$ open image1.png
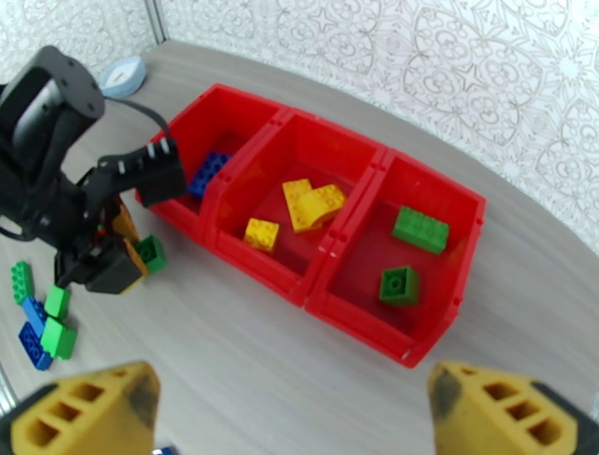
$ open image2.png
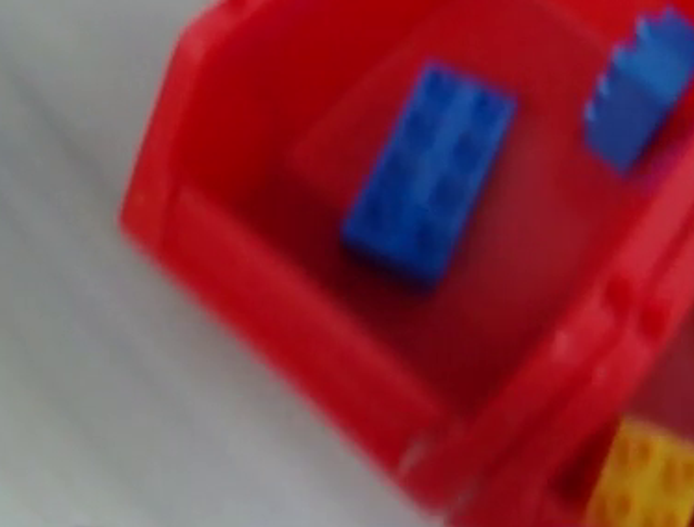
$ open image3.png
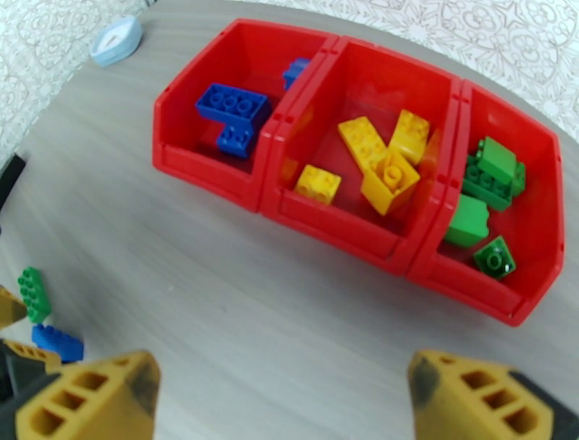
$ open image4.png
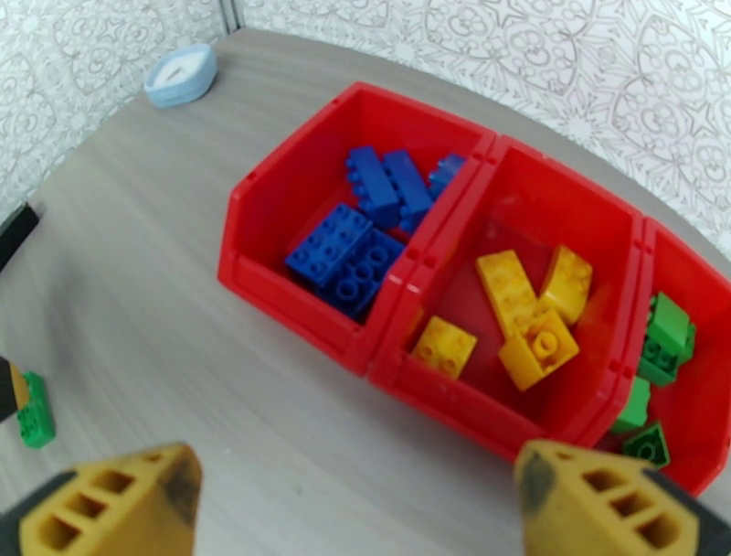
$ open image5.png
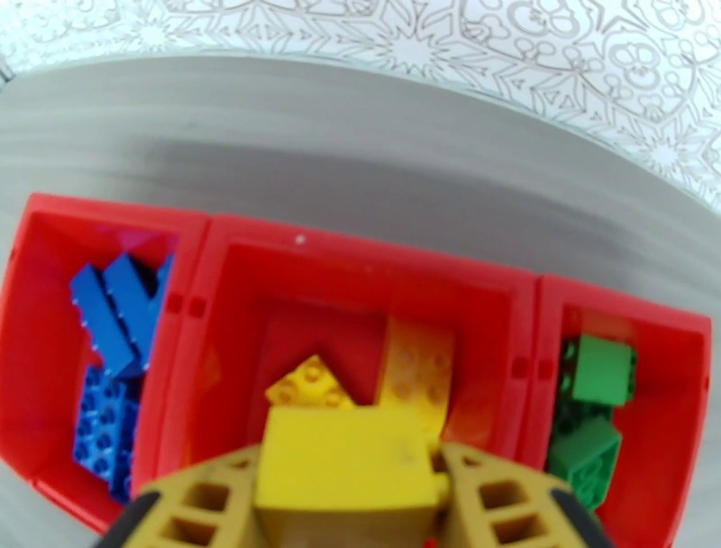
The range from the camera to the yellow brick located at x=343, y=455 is 0.075m.
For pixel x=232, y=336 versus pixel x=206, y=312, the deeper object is pixel x=232, y=336.
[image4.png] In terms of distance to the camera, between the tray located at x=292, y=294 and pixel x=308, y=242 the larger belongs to pixel x=308, y=242.
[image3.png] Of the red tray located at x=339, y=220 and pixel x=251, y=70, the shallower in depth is the red tray located at x=339, y=220.
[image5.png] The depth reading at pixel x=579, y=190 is 0.223m.
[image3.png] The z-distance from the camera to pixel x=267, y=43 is 0.282m.
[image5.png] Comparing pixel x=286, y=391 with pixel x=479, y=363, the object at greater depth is pixel x=286, y=391.
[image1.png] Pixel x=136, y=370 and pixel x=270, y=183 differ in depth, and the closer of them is pixel x=136, y=370.
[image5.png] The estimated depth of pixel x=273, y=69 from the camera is 0.245m.
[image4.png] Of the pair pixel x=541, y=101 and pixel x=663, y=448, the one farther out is pixel x=541, y=101.
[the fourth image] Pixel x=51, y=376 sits 0.241m from the camera.
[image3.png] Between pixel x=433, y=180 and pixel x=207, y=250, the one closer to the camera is pixel x=433, y=180.
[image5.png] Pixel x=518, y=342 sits 0.118m from the camera.
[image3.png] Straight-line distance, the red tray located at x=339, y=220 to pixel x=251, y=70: 0.228m.
